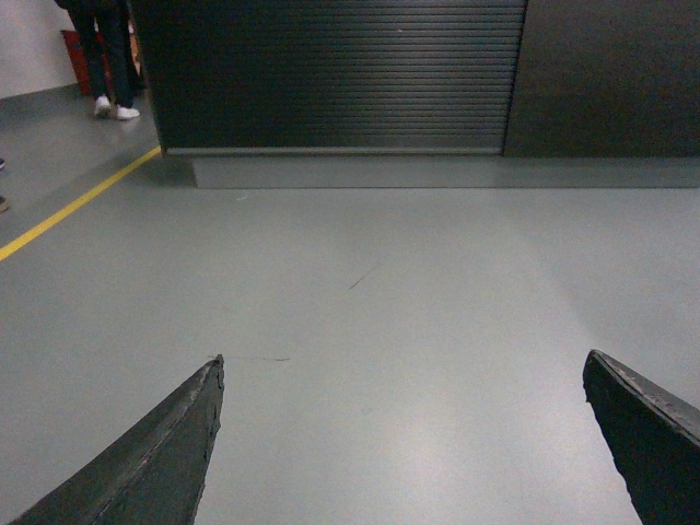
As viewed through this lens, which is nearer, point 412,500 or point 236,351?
point 412,500

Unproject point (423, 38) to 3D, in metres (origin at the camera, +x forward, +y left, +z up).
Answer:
(1.559, -0.229, 0.829)

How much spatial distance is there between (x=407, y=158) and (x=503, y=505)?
4.654ft

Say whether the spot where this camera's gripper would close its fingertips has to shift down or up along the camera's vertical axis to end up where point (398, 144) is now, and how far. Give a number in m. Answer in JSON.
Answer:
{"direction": "up", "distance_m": 0.529}

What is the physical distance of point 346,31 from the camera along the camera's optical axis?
5.082ft

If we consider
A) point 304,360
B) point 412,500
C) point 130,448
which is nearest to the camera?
point 130,448

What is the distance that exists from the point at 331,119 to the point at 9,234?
1.251m

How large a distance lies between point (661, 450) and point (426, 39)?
5.656 ft

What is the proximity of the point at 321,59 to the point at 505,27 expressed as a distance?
66.2 cm

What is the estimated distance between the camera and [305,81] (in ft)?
5.397

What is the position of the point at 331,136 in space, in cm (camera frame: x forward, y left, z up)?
(174.7, 10.9, 53.8)

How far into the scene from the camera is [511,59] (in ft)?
5.212

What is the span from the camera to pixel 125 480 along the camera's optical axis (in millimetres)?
67

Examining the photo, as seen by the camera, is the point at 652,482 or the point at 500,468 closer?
the point at 652,482

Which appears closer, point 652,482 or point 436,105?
point 652,482

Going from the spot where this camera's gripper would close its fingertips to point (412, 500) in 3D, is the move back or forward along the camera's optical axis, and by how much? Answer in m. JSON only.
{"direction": "forward", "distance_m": 0.636}

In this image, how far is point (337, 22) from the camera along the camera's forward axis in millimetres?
1534

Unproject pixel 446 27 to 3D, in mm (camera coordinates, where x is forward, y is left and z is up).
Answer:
(1539, -307, 857)

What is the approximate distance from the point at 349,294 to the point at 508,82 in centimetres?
103.4

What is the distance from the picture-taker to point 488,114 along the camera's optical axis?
168.8 cm

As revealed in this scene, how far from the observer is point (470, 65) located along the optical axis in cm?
160.3

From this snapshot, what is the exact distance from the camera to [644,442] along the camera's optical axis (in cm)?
8.1

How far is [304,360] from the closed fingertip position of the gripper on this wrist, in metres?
0.955

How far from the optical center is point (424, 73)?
1622 millimetres

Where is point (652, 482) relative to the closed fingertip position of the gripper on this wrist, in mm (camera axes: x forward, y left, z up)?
(-21, -44, -16)

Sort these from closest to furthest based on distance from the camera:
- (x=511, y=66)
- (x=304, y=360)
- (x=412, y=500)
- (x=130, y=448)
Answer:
(x=130, y=448) < (x=412, y=500) < (x=304, y=360) < (x=511, y=66)

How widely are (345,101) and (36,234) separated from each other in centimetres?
123.3
